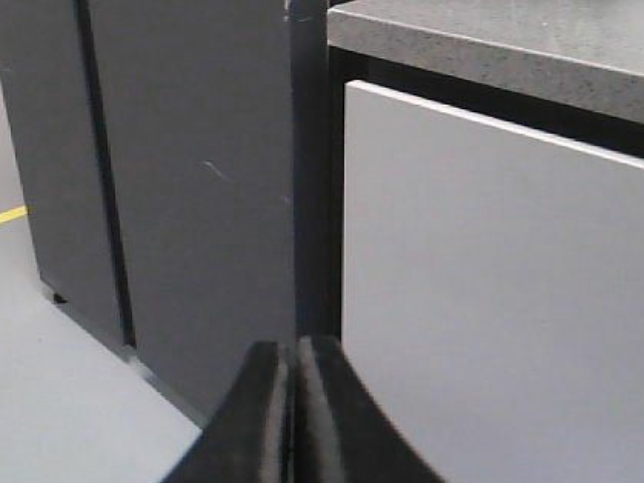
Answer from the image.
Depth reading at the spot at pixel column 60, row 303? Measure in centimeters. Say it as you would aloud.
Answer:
one hundred seventy-one centimetres
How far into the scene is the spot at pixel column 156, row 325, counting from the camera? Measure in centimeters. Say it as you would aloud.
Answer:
one hundred thirty-six centimetres
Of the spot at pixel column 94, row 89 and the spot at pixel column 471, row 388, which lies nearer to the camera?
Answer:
the spot at pixel column 471, row 388
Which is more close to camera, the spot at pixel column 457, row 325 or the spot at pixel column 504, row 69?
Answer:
the spot at pixel column 504, row 69
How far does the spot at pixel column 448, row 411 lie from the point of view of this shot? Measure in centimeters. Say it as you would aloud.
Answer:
eighty-seven centimetres
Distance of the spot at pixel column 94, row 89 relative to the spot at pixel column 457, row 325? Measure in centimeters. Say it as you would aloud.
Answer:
seventy-five centimetres
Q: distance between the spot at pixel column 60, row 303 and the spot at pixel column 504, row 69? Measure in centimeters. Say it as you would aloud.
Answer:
one hundred thirty-two centimetres
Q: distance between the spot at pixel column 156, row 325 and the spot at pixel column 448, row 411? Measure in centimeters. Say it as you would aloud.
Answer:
sixty-six centimetres
